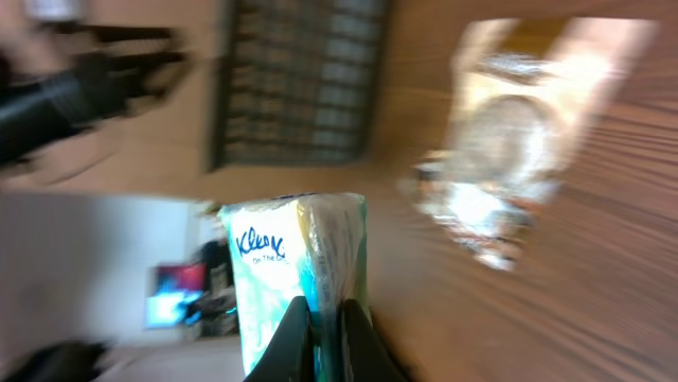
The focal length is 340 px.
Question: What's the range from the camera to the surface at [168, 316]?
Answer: 273.8 cm

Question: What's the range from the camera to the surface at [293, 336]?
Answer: 7.0 cm

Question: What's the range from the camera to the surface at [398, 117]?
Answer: 53.3 cm

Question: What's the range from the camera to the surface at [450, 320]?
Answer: 39.4 cm

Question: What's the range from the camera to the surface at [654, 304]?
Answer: 22.6 cm

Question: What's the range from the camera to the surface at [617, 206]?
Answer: 25.1 cm

